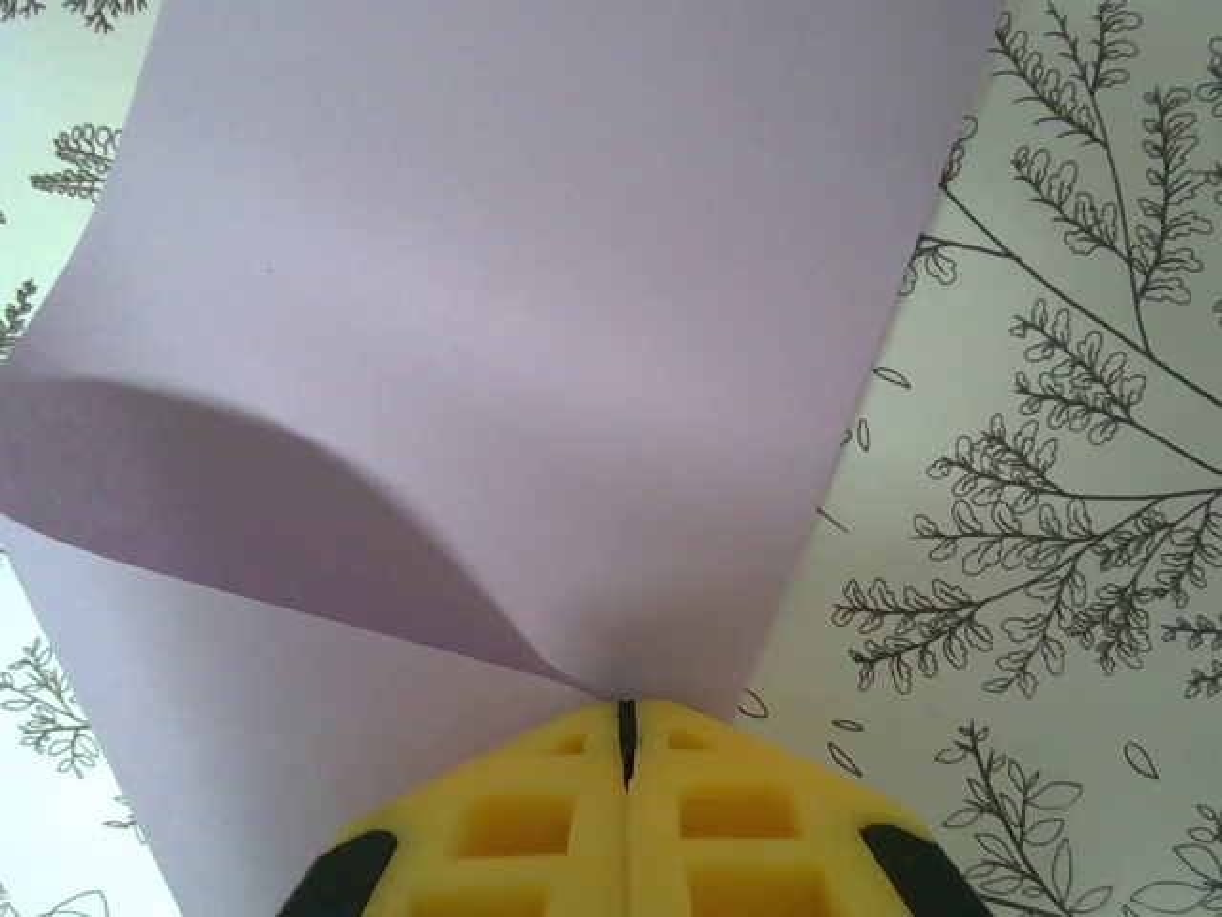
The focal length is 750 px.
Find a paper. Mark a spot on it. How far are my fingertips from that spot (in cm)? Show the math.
Where the fingertips would meet: pixel (626, 742), depth ≈ 9.3 cm
Paper: pixel (516, 287), depth ≈ 9.4 cm
Forward = object depth − fingertip depth = 9.4 − 9.3 = 0.1 cm
Right of the fingertips ≈ -1.4 cm
Down from the fingertips ≈ -5.7 cm
Total distance = √(forward² + right² + down²) = √(0.1² + (-1.4)² + (-5.7)²) = 5.9 cm
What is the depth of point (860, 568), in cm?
9.4
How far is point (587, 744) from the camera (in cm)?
8.0
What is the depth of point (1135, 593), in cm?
9.3
